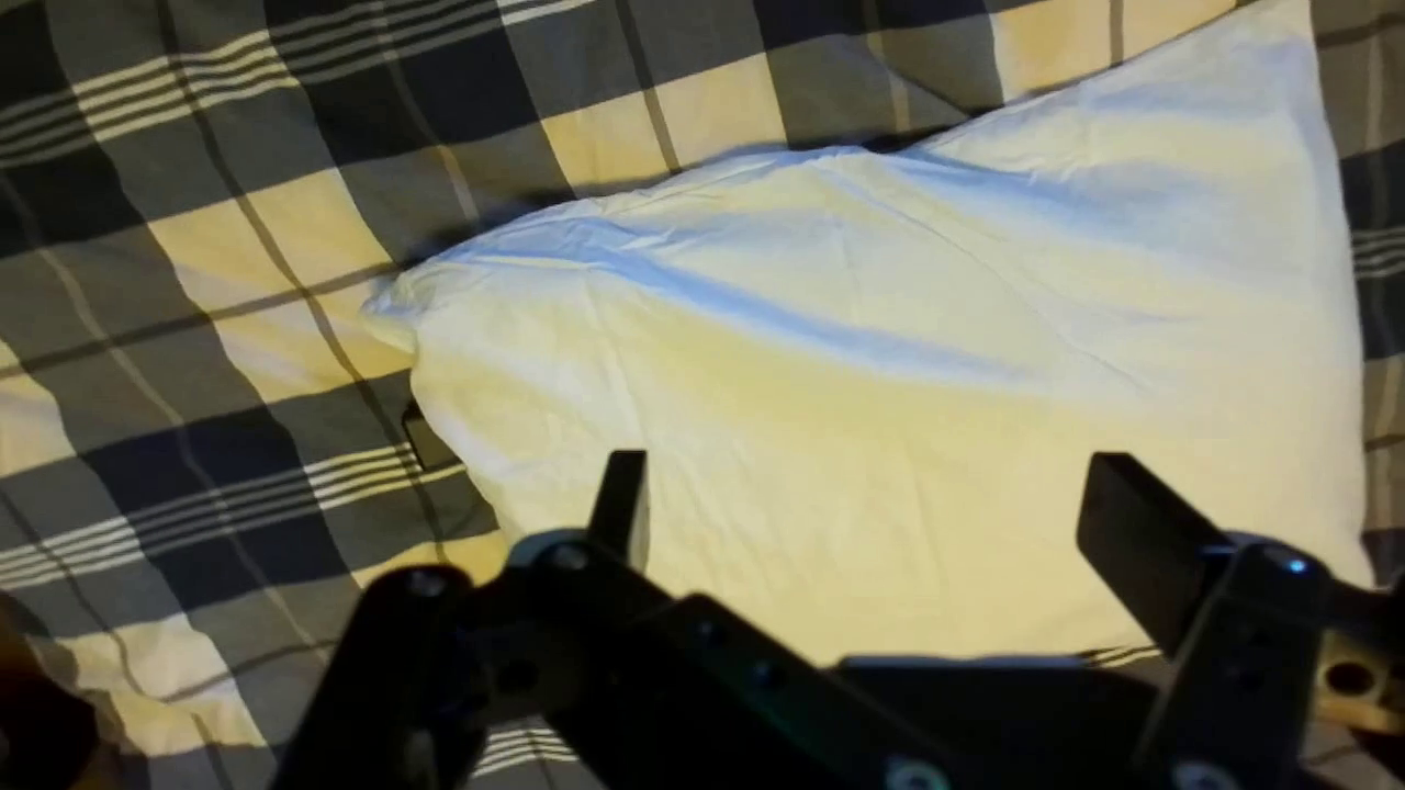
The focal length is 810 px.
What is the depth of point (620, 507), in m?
0.132
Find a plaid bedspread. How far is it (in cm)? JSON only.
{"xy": [260, 149], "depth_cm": 56.0}
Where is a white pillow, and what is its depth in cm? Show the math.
Pixel: (870, 330)
Edge pixels: (505, 527), (1351, 281)
Span in pixels = √((1351 - 505)² + (527 - 281)²) = 881 px
Actual span ≈ 59.0 cm
Distance = focal length · actual span / span in pixels = 810 · 59.0 / 881 = 54.2 cm
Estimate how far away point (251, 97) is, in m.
0.549
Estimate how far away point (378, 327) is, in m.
0.563
